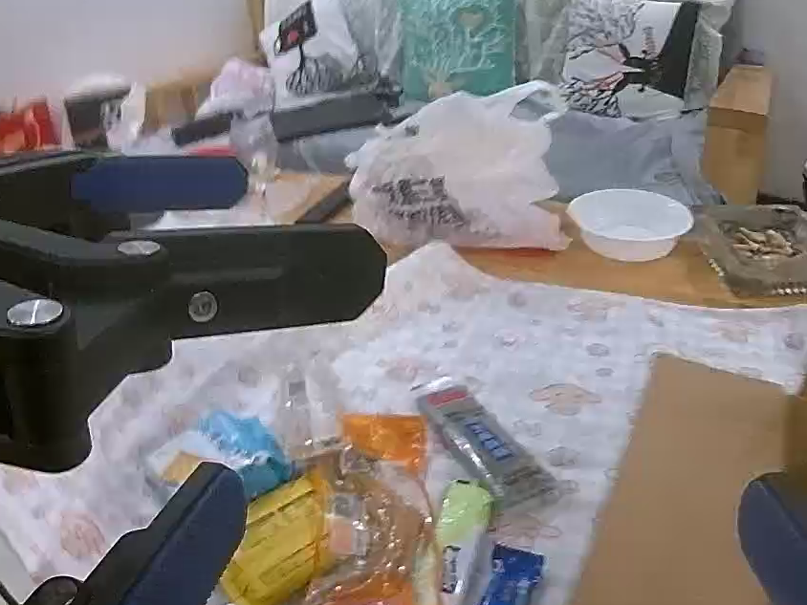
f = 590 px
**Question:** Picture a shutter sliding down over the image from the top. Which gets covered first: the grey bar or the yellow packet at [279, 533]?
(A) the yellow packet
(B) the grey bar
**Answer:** (B) the grey bar

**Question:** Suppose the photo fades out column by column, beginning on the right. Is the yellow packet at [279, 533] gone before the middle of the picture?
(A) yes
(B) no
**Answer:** (B) no

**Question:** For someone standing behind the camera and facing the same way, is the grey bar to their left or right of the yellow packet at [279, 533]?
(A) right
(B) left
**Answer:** (A) right

